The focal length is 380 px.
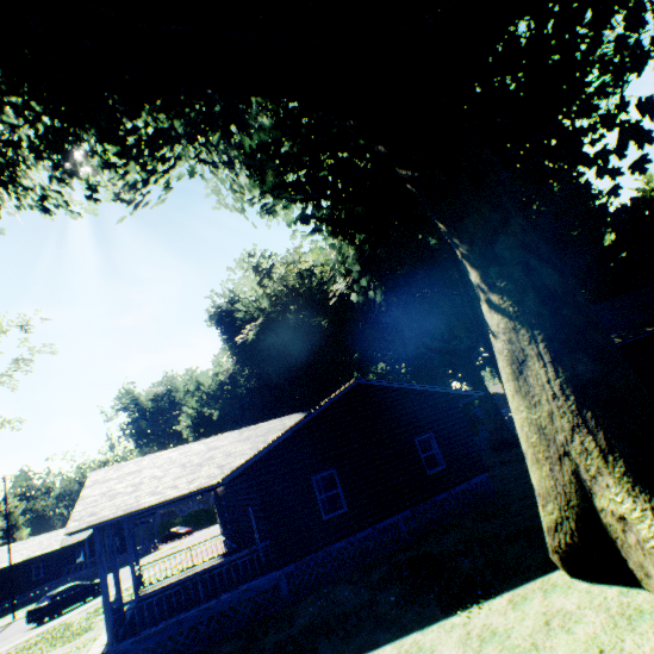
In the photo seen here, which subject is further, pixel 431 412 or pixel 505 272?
pixel 431 412

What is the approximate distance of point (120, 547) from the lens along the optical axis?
178ft

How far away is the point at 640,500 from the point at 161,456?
16.8 m

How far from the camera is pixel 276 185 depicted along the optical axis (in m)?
18.2

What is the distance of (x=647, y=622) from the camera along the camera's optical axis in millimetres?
5910

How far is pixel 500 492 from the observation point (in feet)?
56.9

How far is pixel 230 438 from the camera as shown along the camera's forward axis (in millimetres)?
17886

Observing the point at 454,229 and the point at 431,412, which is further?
the point at 431,412

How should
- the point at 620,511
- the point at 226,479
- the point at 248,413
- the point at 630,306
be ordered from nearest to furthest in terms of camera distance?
the point at 620,511, the point at 226,479, the point at 630,306, the point at 248,413

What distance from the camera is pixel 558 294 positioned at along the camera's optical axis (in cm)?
847

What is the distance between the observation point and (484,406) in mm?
31833

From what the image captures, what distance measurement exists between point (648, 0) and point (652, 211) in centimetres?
5411

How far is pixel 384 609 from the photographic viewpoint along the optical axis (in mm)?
9767

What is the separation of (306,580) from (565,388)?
12260 mm

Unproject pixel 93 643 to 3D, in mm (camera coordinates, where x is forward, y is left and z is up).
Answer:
(16497, 9979, -13601)

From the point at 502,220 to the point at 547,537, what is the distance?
7.58m

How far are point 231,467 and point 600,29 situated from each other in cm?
2268

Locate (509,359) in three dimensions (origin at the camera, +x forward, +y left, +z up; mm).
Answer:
(9245, -4511, -801)

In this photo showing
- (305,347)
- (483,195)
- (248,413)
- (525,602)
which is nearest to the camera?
(525,602)

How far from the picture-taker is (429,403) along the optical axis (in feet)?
58.1

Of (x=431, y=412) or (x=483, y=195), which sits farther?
(x=431, y=412)

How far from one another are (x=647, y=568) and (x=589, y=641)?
1.57 meters

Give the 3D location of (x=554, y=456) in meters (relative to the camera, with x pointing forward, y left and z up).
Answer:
(8.16, -5.01, -2.86)
